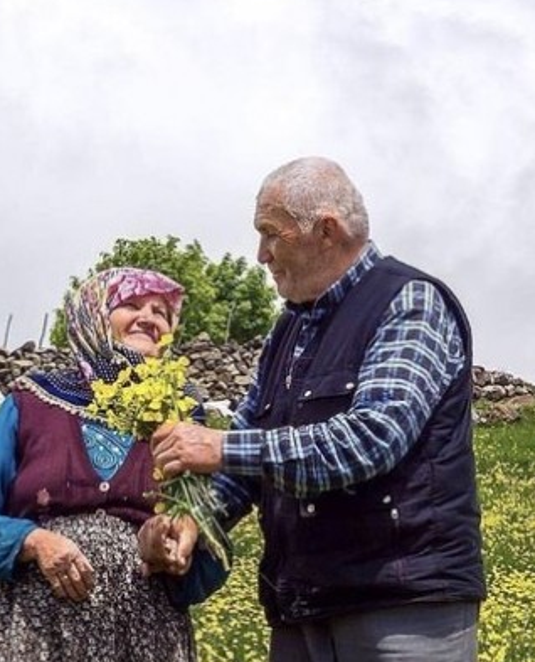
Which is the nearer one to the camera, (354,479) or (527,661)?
(354,479)

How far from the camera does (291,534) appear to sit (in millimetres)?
4830

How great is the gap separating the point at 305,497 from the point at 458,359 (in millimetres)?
653

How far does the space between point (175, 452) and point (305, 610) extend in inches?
26.9

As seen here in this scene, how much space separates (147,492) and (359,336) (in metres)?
0.93

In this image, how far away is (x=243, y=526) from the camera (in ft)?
61.4

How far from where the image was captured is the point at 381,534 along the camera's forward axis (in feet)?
15.3

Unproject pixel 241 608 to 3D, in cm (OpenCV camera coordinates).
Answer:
(-23, 245, 1331)

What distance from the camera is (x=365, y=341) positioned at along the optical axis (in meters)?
4.75

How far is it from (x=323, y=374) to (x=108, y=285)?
845 mm

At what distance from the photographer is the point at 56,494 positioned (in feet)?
16.8

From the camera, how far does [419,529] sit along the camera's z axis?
15.3ft

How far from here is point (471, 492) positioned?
4865mm

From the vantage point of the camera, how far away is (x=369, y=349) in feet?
15.5

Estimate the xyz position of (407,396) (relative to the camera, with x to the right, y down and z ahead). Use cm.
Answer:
(42, 20, 455)

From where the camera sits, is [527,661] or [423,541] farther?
[527,661]

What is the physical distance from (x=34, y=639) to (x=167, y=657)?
465mm

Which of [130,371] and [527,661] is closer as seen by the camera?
[130,371]

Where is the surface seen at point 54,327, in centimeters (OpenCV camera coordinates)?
(-965, -16, 6870)

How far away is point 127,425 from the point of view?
16.0 ft

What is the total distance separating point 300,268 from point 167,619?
4.38ft
